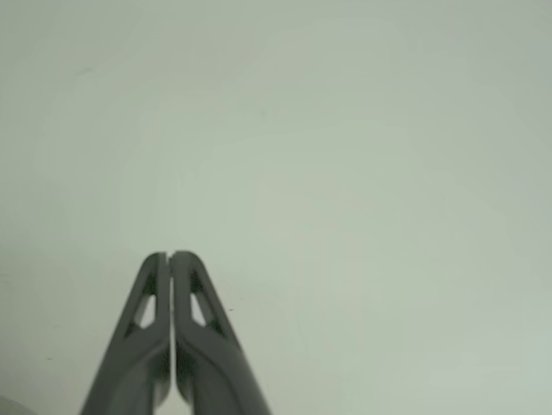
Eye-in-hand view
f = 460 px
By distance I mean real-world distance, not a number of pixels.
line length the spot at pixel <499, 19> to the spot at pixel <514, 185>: 24.5 cm
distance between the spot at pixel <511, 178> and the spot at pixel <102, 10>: 61.5 cm
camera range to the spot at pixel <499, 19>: 63.9 cm
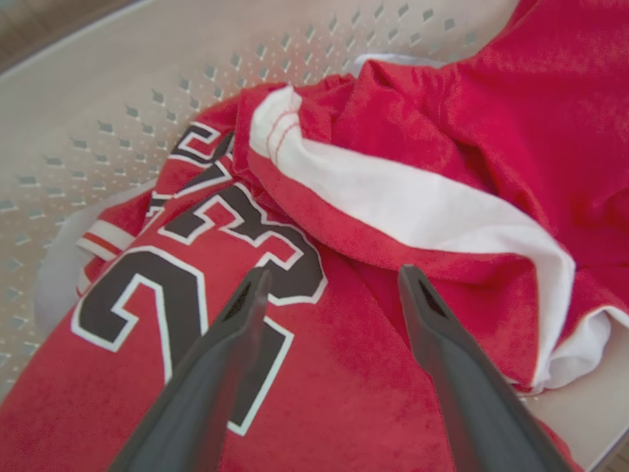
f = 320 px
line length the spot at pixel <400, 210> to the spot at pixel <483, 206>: 3.2 cm
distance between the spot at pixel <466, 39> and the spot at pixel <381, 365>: 17.6 cm
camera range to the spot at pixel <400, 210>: 12.5 cm
